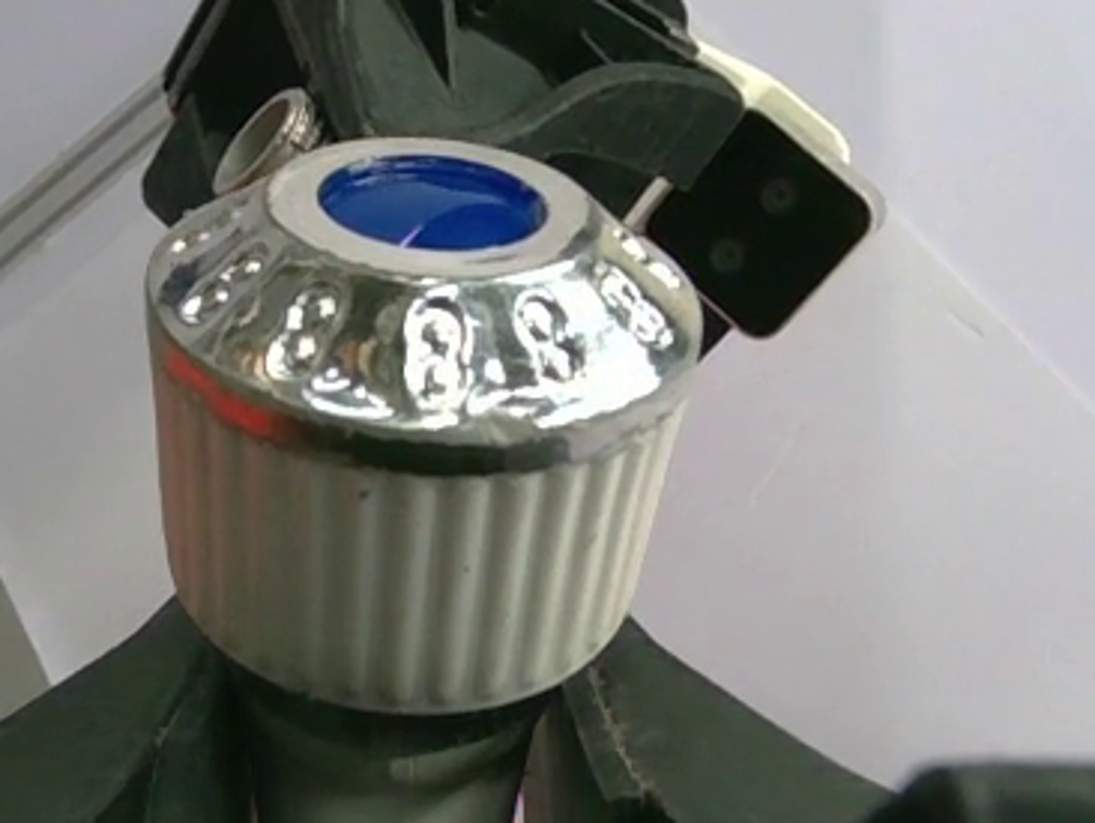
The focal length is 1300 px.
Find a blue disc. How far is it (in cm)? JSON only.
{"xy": [420, 199], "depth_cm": 9.8}
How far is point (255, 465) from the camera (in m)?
0.087
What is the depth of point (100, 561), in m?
0.861
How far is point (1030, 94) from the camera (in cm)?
74.9
